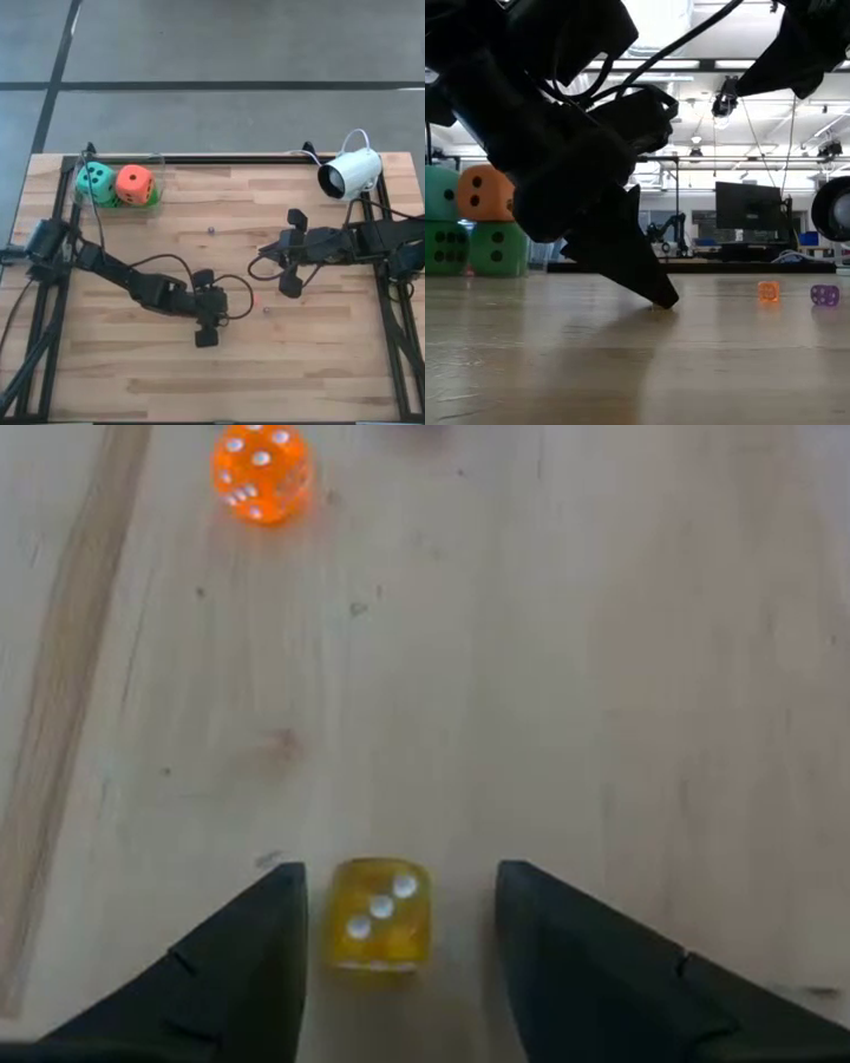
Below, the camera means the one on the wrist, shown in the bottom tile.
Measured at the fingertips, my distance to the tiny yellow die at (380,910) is 0.7 centimeters.
